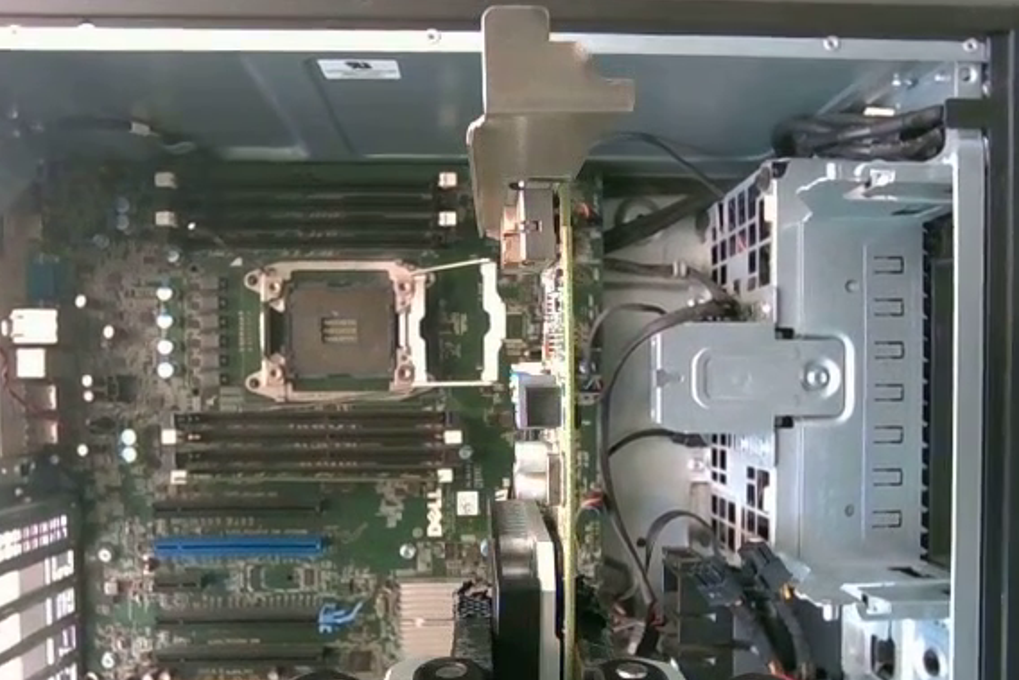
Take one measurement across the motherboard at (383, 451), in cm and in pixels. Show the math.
Physical size ≈ 29.7 cm
Edge pixels: (43, 451), (594, 451)
Size in pixels = 594 − 43 = 551 px
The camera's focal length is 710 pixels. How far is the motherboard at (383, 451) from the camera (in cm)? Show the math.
Depth = focal length × physical size / size in pixels = 710 × 29.7 / 551 = 38.3 cm
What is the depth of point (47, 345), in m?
0.357
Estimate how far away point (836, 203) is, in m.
0.284
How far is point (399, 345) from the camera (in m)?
0.385
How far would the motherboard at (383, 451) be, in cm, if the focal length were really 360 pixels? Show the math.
Depth = focal length × physical size / size in pixels = 360 × 29.7 / 551 = 19.4 cm
